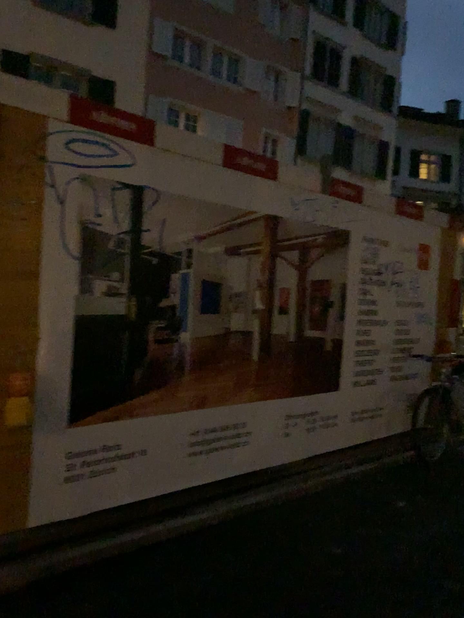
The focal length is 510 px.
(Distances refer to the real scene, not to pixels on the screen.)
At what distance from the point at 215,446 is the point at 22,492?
122 cm

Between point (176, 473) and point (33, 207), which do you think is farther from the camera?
point (176, 473)

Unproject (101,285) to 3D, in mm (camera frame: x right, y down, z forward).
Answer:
(-683, -92, 2707)

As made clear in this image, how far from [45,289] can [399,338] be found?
3.28 meters

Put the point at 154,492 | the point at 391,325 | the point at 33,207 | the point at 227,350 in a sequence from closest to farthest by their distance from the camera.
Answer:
the point at 33,207 → the point at 154,492 → the point at 227,350 → the point at 391,325

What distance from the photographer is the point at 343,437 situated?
424 centimetres

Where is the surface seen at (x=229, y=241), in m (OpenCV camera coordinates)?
(-0.01, -0.39, 3.33)

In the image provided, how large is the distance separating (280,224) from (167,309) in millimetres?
1100

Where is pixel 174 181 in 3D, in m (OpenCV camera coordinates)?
(-0.33, -0.70, 2.95)

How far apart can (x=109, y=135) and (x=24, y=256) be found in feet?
2.57

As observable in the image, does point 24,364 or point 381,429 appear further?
point 381,429

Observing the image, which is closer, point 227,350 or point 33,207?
point 33,207

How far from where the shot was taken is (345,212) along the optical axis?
3967 millimetres

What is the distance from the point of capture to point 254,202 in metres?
3.35

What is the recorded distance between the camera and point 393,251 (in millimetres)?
4500

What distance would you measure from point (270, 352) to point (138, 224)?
4.43 ft

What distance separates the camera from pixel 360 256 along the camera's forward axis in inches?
165

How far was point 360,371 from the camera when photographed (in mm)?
4340

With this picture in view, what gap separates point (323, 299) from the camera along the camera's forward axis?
3955 millimetres

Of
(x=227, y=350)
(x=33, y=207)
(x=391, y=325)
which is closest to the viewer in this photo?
(x=33, y=207)

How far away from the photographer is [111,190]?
2.72 m

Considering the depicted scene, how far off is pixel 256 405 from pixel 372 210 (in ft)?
6.11

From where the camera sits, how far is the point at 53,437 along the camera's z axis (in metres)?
2.57
